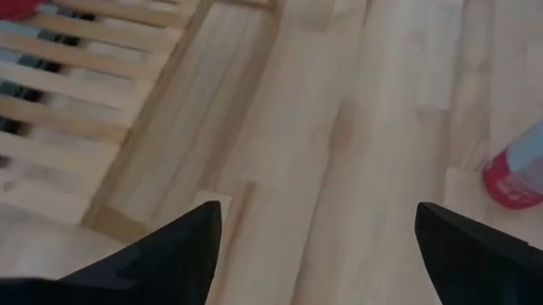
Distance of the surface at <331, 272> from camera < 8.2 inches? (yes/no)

no

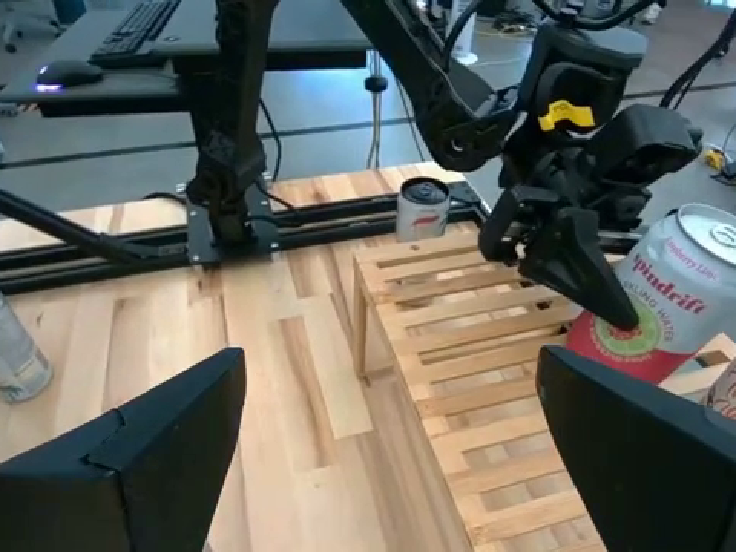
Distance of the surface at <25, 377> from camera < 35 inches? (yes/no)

yes

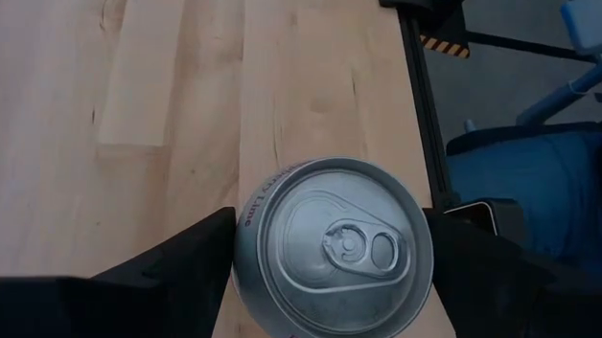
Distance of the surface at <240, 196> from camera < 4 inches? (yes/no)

no

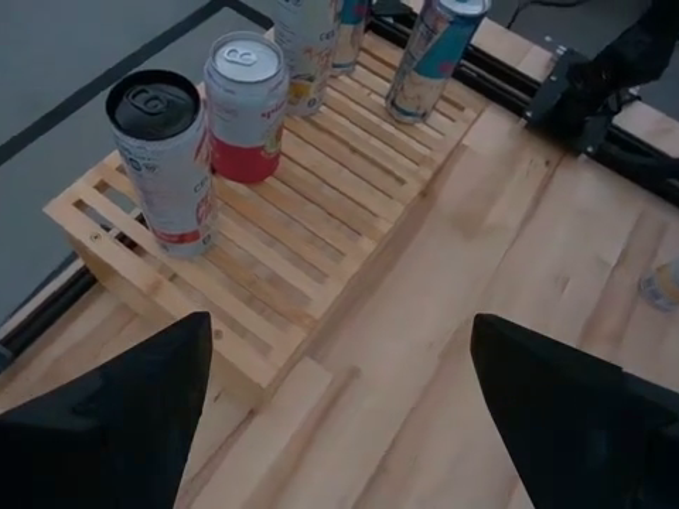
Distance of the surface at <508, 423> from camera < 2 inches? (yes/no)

no

